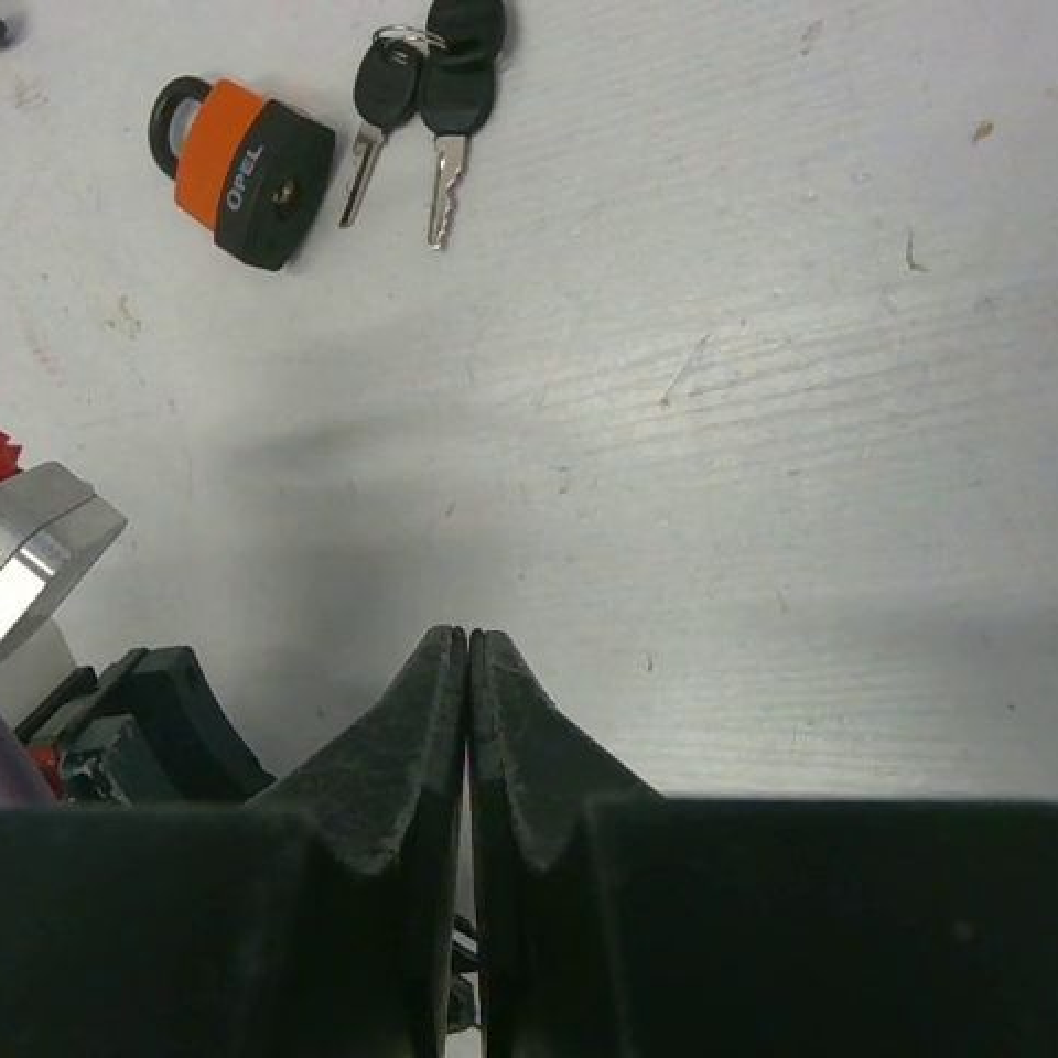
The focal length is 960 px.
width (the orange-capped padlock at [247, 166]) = 4.1 centimeters
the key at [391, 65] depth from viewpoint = 27.1 centimeters
